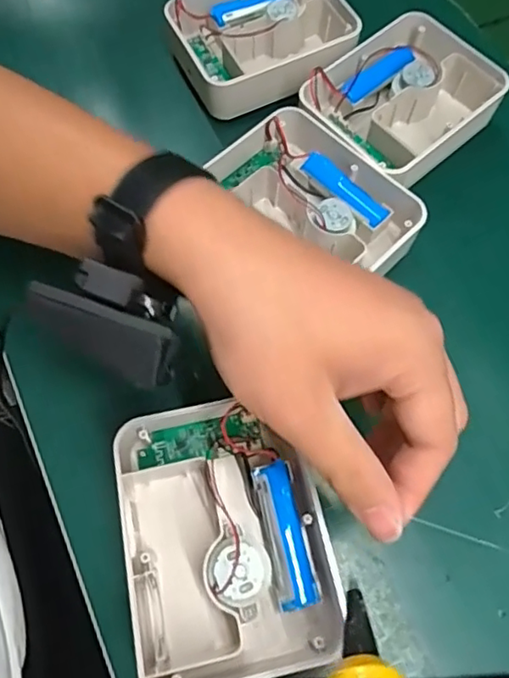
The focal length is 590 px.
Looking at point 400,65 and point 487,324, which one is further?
point 400,65

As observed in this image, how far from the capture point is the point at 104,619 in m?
0.343

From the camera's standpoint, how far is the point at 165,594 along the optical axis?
321 millimetres

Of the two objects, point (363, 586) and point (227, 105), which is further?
point (227, 105)

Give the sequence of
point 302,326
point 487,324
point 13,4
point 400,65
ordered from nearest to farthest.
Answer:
point 302,326 < point 487,324 < point 400,65 < point 13,4

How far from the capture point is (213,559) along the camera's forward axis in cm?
29.8

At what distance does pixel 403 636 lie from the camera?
1.067 feet

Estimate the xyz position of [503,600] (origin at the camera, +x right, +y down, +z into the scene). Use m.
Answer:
(0.132, 0.136, 0.330)

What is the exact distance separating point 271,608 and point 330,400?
0.152m

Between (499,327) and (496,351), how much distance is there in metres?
0.016

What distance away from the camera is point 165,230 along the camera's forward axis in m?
0.225

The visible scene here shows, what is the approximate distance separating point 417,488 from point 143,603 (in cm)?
15.9

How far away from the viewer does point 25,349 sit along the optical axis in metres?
0.329

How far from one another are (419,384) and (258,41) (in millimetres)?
320

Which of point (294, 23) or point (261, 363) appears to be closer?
point (261, 363)

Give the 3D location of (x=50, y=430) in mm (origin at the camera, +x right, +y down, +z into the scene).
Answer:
(-121, 53, 356)

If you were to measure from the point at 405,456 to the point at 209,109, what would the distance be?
0.971 feet

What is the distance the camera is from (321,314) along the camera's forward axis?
0.221m

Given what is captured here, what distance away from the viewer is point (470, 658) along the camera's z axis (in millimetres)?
323

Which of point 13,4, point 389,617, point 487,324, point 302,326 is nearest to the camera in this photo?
point 302,326

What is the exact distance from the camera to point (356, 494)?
0.248 m

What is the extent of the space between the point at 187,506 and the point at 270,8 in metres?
0.362

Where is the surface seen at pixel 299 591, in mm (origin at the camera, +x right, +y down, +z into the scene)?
(22, 120, 299)
